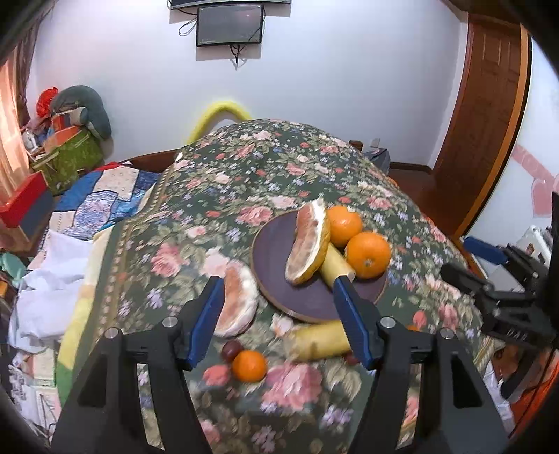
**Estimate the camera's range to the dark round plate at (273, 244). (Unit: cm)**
30.7

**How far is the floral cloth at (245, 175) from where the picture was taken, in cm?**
47.5

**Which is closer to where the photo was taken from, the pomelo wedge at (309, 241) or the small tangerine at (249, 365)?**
small tangerine

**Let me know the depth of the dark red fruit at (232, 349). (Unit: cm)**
18.8

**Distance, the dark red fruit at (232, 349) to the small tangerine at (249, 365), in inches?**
1.2

